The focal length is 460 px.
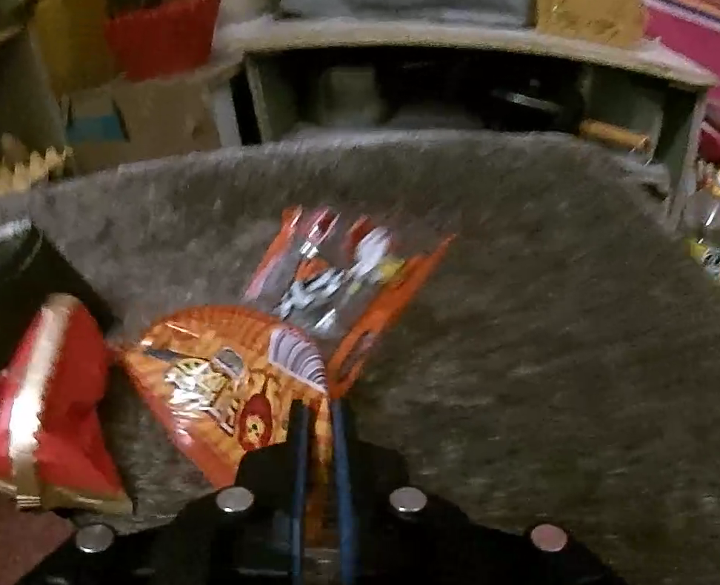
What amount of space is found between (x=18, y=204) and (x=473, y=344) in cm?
42.7

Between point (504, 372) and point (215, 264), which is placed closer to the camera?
point (504, 372)

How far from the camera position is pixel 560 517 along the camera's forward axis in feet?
0.45

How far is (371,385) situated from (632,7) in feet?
2.24

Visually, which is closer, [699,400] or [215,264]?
[699,400]

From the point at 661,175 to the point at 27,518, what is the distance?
0.86 metres

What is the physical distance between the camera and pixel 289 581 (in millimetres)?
60

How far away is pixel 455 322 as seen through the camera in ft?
0.71

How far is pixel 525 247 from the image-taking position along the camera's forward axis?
25.3 cm

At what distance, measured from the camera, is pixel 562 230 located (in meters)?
0.26

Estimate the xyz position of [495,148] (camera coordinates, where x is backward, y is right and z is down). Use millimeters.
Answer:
(-347, 112, -116)

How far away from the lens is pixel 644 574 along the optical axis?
11.4 cm

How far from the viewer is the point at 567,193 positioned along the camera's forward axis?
0.960 feet

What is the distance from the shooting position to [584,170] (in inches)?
12.34

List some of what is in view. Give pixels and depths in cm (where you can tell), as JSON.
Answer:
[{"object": "red wrapper", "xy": [50, 413], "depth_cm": 13.5}, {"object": "clear orange-edged packet", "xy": [346, 272]}, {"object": "orange snack wrapper", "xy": [227, 376], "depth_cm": 16.0}, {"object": "dark cup", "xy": [20, 280], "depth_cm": 17.4}]

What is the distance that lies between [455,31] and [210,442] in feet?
2.13

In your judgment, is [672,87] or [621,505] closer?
[621,505]

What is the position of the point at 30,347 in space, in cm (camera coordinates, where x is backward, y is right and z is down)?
(-14.8, -13.2, 2.3)
